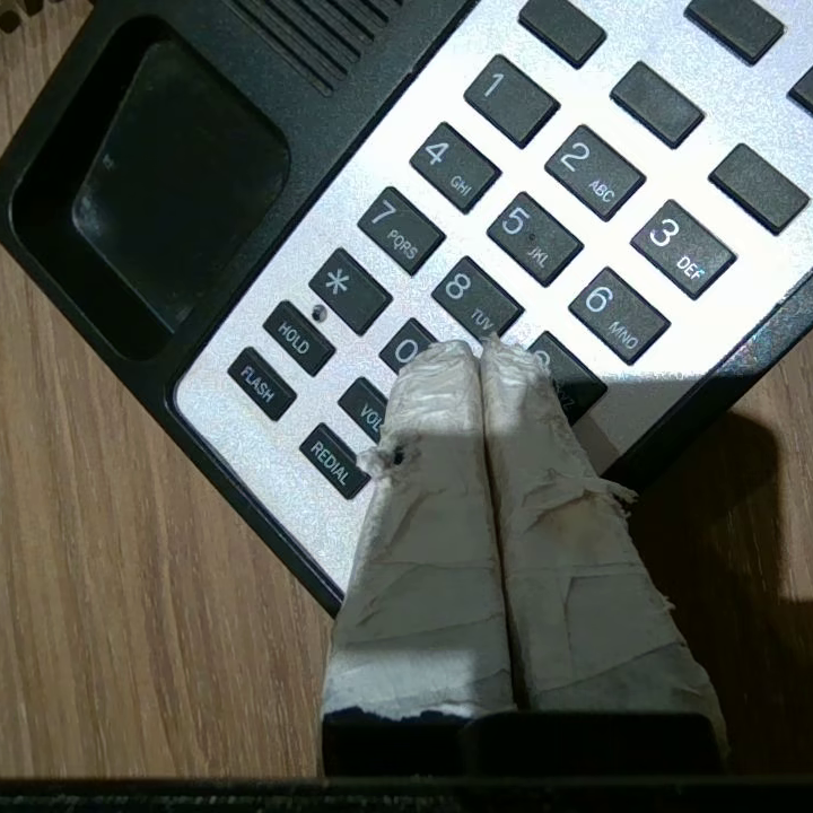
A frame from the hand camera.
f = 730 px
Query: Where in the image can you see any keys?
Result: (535, 238)
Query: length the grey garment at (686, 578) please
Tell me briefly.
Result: This photo doesn't show any grey garment.
